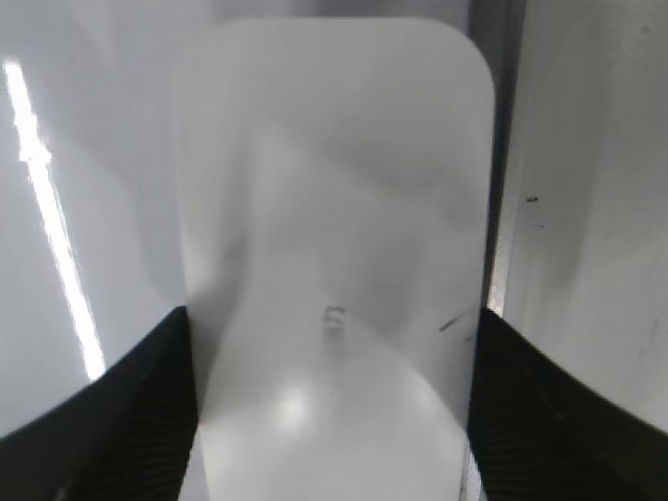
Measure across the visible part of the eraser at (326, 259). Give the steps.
Real size ~ 6.0 cm
Edges: (184, 259), (483, 259)
Apparent size = 483 - 184 = 299 px
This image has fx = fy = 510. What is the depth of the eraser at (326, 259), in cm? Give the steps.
Distance from the camera = focal length * real size / apparent size = 510 * 6.0 / 299 = 10.2 cm
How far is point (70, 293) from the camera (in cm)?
16.6
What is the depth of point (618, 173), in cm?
14.7
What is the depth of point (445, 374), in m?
0.108
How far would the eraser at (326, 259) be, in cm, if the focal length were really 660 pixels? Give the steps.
Distance from the camera = focal length * real size / apparent size = 660 * 6.0 / 299 = 13.2 cm
